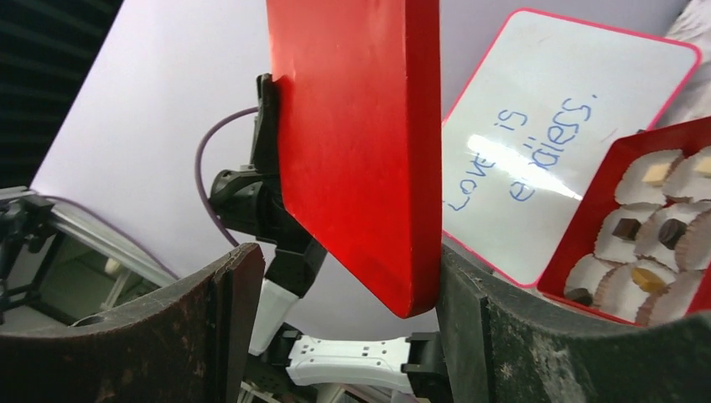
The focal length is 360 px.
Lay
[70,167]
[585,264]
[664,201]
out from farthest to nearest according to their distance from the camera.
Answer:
[70,167]
[585,264]
[664,201]

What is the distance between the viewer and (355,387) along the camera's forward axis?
0.671m

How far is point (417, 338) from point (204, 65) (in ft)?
2.086

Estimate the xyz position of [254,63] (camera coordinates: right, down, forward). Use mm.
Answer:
(-202, -274, 710)

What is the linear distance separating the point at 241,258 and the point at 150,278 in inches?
29.73

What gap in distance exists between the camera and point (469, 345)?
92 millimetres

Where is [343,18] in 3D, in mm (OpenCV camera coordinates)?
(-6, -77, 150)

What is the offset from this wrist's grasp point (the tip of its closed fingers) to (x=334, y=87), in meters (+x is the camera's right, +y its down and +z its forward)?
(-0.005, -0.072, 0.016)

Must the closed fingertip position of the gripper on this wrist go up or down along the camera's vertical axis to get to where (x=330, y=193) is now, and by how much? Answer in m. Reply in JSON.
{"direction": "up", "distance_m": 0.024}

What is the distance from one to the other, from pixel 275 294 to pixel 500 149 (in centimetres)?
44.2

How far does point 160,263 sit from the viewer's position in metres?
0.779

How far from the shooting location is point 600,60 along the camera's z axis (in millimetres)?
563

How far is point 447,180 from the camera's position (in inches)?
26.59

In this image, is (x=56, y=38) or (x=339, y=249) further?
(x=56, y=38)

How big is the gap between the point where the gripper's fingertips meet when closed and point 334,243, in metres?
0.038

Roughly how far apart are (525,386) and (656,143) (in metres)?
0.564

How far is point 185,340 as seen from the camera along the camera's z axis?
0.273ft

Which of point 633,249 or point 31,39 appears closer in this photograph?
point 633,249

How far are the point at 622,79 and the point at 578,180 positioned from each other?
0.163 meters

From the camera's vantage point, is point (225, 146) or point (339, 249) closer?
point (339, 249)

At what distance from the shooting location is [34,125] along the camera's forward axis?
2.091m

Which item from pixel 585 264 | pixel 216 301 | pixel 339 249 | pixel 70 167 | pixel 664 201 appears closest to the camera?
pixel 216 301

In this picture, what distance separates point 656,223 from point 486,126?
11.80 inches

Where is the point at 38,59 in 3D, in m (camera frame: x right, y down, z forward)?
(-1.688, -0.762, 1.902)

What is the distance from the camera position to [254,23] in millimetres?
697

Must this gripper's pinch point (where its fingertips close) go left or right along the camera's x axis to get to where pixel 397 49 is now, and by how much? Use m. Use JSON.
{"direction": "right", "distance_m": 0.018}

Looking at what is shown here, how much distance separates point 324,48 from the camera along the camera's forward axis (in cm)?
17.5
